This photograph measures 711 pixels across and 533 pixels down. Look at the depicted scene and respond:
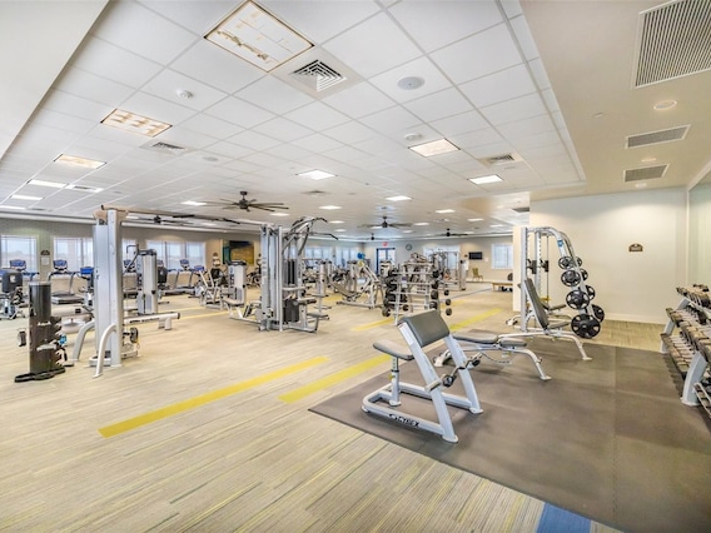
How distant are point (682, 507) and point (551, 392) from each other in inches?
63.0

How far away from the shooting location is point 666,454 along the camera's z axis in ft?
7.44

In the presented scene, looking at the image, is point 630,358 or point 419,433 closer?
point 419,433

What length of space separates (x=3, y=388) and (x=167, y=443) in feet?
8.14

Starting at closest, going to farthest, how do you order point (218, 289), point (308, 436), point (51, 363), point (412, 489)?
1. point (412, 489)
2. point (308, 436)
3. point (51, 363)
4. point (218, 289)

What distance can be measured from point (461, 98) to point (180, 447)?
3.81 meters

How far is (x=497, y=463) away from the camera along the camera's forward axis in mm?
2168

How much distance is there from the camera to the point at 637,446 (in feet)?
7.83

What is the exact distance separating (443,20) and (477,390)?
3164 mm

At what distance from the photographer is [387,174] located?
6209 millimetres

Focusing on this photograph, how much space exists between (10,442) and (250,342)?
3083 millimetres

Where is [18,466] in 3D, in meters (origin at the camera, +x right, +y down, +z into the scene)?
(-2.12, 1.26, 2.15)

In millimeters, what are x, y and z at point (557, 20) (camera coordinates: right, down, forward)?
(1291, -1570, 2169)

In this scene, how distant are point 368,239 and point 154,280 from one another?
15.8m

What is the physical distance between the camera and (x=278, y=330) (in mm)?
6275

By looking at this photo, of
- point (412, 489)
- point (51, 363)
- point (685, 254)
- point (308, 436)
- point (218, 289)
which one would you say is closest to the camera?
point (412, 489)

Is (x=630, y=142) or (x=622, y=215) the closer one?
(x=630, y=142)

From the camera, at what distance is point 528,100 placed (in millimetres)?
3381

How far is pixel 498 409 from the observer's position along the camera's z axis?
2.97 m

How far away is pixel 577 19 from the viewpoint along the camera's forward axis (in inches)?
84.7

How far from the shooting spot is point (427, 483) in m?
1.99

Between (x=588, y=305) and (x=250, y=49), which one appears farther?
(x=588, y=305)

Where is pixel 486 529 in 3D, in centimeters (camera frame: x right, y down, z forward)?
(63, 128, 164)
